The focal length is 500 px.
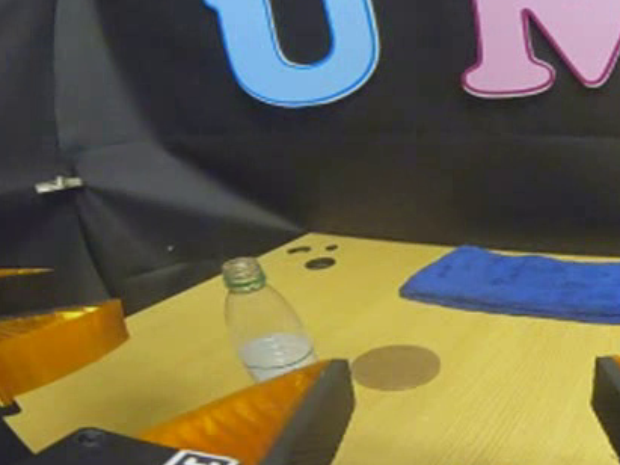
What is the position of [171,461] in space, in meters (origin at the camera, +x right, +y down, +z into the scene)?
(-0.032, 0.052, 0.086)

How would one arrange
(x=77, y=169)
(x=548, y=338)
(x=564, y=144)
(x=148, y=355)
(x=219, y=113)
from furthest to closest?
(x=77, y=169)
(x=219, y=113)
(x=148, y=355)
(x=564, y=144)
(x=548, y=338)

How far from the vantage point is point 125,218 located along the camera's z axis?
40.97 inches

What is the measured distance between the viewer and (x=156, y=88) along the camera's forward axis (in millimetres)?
969

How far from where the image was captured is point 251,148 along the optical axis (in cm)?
89.6

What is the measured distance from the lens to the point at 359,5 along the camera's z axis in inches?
25.30

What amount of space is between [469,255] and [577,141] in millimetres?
261

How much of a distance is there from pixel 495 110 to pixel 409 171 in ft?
0.603

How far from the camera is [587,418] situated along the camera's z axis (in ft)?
1.221

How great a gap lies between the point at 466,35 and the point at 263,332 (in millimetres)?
509

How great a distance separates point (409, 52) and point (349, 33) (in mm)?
101

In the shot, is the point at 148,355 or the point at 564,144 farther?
the point at 148,355

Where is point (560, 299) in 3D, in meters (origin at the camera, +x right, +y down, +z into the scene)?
(0.311, 0.104, 0.545)

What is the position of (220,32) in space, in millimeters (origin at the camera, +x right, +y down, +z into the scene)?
(-187, -398, 806)

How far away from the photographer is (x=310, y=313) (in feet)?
2.315

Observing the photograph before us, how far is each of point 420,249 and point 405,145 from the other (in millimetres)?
217

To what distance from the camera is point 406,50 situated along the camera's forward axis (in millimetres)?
642

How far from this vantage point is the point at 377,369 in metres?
0.543

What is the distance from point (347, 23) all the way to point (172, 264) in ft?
2.282

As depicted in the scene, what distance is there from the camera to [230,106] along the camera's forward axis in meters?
0.872

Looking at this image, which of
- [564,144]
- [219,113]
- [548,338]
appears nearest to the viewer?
[548,338]

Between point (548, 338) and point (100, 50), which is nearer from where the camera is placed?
point (548, 338)

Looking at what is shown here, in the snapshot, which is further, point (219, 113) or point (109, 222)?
point (109, 222)
